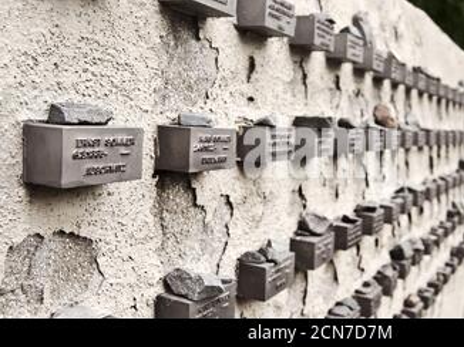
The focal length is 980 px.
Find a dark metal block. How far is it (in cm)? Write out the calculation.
Location: (80, 154)
Edge pixels: (23, 155), (141, 154)
Size in pixels = sqrt((141 - 23)^2 + (155 - 154)^2) = 118 px
Physical size: about 10.0 cm
Depth = focal length * physical size / size in pixels = 980 * 10.0 / 118 = 83.1 cm
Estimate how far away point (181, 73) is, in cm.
98.4
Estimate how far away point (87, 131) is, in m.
0.832
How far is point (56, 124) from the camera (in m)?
0.825
